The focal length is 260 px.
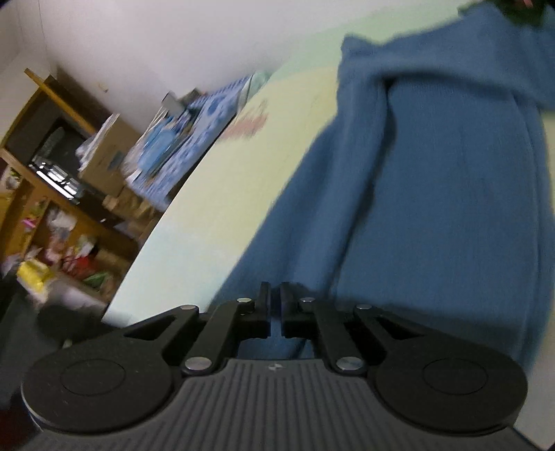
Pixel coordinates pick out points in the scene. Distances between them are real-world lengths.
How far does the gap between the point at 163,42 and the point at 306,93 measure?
764 millimetres

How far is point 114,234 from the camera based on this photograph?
7.162 ft

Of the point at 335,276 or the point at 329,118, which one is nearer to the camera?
the point at 335,276

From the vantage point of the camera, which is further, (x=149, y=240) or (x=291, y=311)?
(x=149, y=240)

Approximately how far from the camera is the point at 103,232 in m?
2.133

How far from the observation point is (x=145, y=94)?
1088 mm

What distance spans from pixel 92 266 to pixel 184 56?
2.019 m

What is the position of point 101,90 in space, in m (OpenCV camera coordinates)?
(-1.180, -0.916, 1.245)

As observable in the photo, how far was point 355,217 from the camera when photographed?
0.144 metres

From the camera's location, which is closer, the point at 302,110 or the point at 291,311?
the point at 291,311

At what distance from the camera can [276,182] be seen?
0.259 m

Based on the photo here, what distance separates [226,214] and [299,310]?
7.96 inches

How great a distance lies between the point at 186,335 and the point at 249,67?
0.817m

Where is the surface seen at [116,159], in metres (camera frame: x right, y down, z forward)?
(-0.802, -0.340, 1.076)

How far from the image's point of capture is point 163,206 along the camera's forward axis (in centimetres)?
52.7

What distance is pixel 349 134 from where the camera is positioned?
18.4 centimetres

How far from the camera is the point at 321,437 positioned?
0.034m
